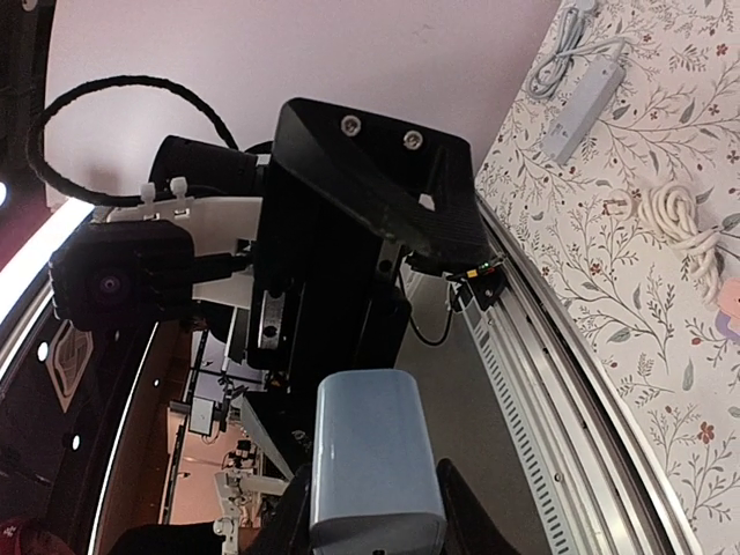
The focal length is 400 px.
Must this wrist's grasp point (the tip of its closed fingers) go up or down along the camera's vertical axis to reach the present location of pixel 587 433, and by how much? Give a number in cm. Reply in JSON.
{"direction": "down", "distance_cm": 12.7}

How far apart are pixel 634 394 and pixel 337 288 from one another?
35.3 cm

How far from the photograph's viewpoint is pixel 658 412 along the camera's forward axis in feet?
0.977

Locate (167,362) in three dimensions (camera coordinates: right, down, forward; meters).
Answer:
(-2.737, 1.169, 4.714)

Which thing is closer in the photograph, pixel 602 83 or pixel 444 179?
pixel 444 179

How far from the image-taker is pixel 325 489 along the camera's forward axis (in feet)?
0.223

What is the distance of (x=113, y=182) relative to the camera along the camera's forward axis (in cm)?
73.8

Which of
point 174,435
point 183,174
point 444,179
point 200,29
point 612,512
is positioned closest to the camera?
point 444,179

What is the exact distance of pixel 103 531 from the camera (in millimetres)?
3054

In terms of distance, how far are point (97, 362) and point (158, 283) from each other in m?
4.578

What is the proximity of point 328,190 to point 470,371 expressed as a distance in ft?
1.947

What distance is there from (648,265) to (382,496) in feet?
1.363

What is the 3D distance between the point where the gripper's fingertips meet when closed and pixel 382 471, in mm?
26

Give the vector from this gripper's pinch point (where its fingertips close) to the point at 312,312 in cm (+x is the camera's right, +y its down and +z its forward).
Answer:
(-2.6, -3.7, 7.0)

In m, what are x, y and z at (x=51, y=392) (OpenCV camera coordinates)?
(-2.887, 1.059, 2.633)

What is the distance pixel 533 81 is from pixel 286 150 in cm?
67.6

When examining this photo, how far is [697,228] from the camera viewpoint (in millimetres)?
297

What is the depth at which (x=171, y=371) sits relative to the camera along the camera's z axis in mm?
4726

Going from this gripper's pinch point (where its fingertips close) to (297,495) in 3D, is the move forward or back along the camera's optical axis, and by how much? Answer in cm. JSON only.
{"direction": "back", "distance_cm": 1.8}

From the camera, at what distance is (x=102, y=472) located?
329.4 centimetres

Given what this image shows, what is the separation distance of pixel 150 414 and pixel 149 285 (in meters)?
5.278

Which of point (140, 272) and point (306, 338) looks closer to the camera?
point (140, 272)

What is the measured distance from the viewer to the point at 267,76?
0.658 m

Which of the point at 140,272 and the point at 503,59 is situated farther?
the point at 503,59

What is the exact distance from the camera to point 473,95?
708 mm

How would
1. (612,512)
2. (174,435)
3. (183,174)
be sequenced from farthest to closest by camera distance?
1. (174,435)
2. (612,512)
3. (183,174)

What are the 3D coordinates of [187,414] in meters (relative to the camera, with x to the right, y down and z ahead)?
(-1.821, 1.381, 3.459)
